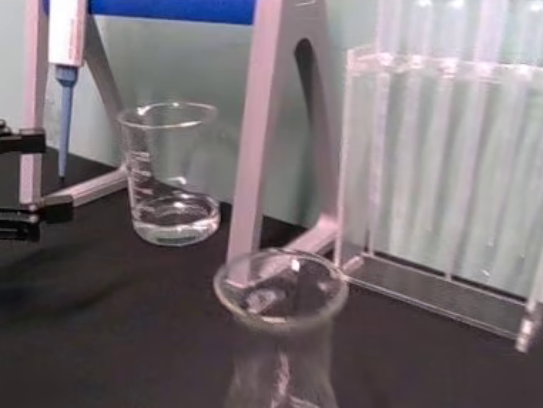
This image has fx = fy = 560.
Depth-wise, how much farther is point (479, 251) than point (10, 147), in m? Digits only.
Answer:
0.061
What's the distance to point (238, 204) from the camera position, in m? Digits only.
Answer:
0.418
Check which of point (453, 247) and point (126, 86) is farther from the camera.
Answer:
point (126, 86)
